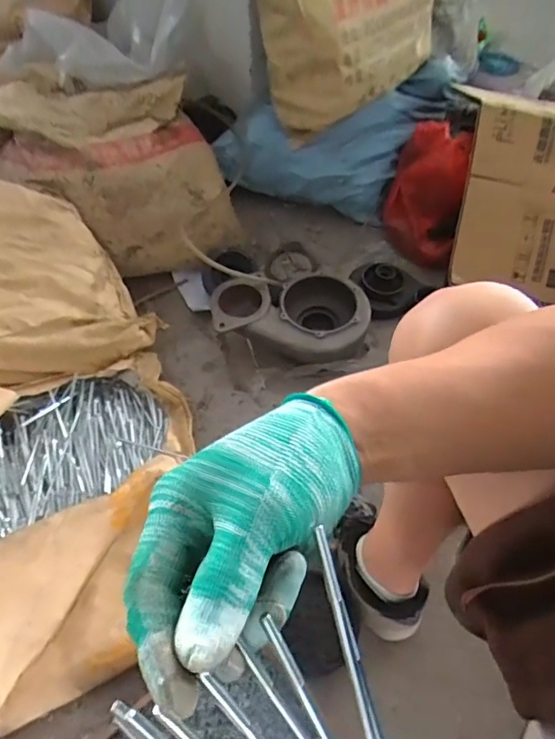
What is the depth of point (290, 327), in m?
0.887
